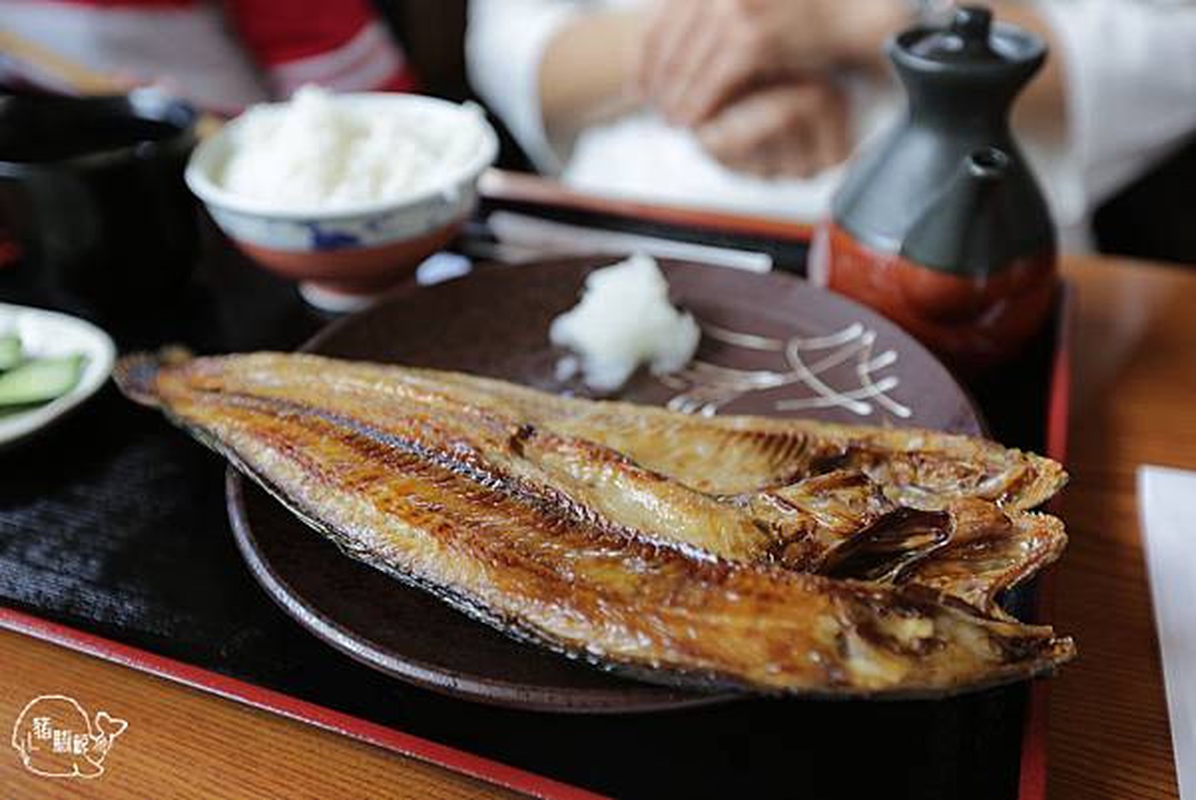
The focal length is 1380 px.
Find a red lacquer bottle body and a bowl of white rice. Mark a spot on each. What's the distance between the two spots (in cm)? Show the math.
Red lacquer bottle body: pixel (941, 298), depth ≈ 51.2 cm
Bowl of white rice: pixel (343, 188), depth ≈ 56.0 cm
Gap in the image plane ≈ 23.5 cm
Depth gap = 56.0 - 51.2 = 4.8 cm
Straight-line distance = √(gap in the image plane² + depth gap²) = √(23.5² + 4.8²) = 24.0 cm
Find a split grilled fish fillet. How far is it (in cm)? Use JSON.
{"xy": [597, 529], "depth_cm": 40.4}
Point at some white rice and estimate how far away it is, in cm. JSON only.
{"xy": [341, 152], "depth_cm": 57.2}
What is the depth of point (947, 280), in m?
0.506
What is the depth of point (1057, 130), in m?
0.726
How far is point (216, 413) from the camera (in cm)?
47.0
